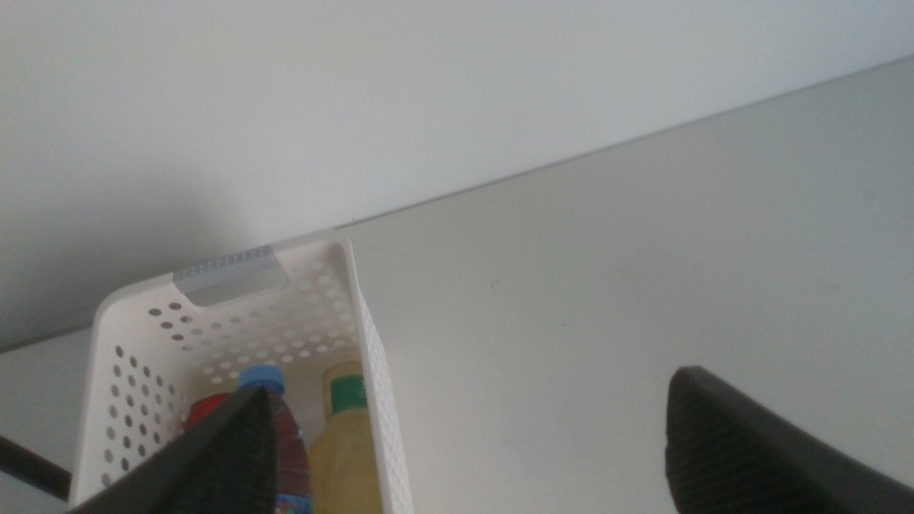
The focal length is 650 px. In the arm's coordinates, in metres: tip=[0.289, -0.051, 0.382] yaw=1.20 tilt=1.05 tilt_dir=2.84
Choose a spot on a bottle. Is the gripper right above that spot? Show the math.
Bottle: pixel (347, 490)
Going straight down, the gripper lands: below the image
Error right in the image ≈ -0.117 m
Error up in the image ≈ 0.097 m
Image right, in the arm's axes = (cos(yaw), sin(yaw)) = (cos(1.20), sin(1.20)) = (0.362, 0.932)
Image up, in the arm's axes = (-sin(yaw), cos(yaw)) = (-0.932, 0.362)
Move = error right × image right + error up × image up = -0.117 × (0.362, 0.932) + 0.097 × (-0.932, 0.362) = (-0.133, -0.074) m
Goal = tip + move = (0.289, -0.051) + (-0.133, -0.074) = (0.156, -0.125) m
Distance to move = √((-0.133)² + (-0.074)²) = 0.152 m
Lined up (within 0.02 m)? 0.152 ≥ 0.02, so no
